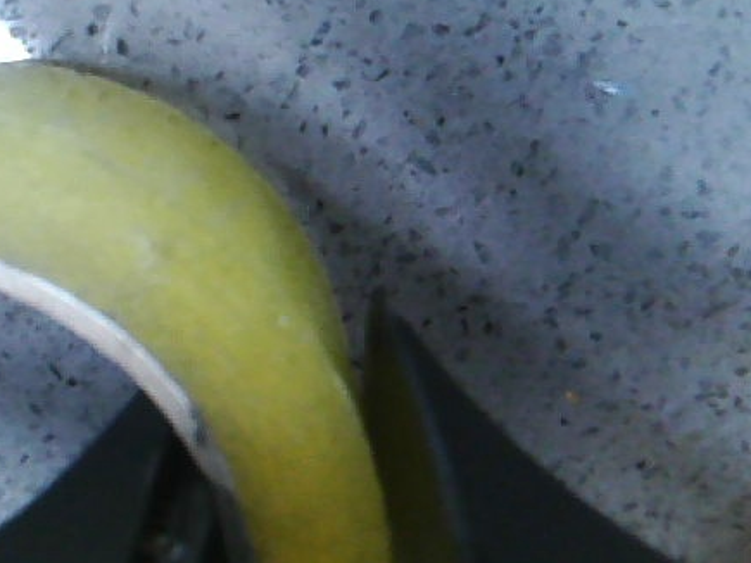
**To aim at the tape, where should the TCP go, across and up or down in cm? A rough figure will do. Return JSON. Positive means right and down.**
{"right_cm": -3, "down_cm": -4}

**How far from the camera would you say the tape is in cm? A rough figure will do. Return JSON.**
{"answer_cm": 8}

